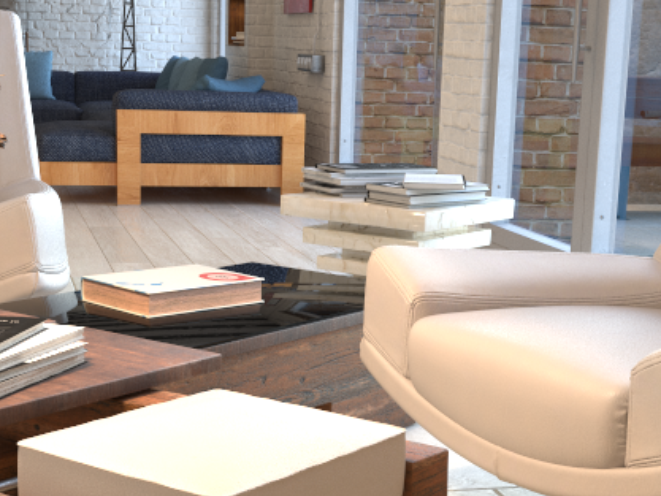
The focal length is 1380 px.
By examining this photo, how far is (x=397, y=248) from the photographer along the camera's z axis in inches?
109

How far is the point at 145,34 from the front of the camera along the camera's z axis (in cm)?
1239

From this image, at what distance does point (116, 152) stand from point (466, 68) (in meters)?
2.61

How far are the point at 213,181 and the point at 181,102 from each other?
48 centimetres

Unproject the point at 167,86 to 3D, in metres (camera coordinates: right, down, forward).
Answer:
(-1.27, -1.25, 10.97)

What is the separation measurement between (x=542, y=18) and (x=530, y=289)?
2794mm

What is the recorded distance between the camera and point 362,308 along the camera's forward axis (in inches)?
124

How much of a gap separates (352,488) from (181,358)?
26.1 inches

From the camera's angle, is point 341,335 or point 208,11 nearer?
point 341,335

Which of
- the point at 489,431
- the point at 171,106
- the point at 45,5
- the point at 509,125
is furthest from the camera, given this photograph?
the point at 45,5

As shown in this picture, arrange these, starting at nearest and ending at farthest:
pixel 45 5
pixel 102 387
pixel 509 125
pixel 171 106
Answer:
pixel 102 387 → pixel 509 125 → pixel 171 106 → pixel 45 5

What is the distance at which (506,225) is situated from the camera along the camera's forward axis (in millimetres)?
5687

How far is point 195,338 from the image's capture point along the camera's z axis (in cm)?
276

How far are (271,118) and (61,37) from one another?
4.81m

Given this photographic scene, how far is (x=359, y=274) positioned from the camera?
396 cm

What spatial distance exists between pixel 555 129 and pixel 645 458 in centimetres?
329

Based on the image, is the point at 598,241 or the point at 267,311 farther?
the point at 598,241

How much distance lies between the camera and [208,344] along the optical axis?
272cm

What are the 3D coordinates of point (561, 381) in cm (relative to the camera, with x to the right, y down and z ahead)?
(38, 22, 223)

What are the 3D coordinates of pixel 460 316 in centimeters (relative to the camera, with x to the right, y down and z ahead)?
(25, 13, 263)

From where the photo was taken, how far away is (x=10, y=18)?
4221 mm

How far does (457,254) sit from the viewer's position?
111 inches

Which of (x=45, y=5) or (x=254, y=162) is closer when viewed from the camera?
(x=254, y=162)
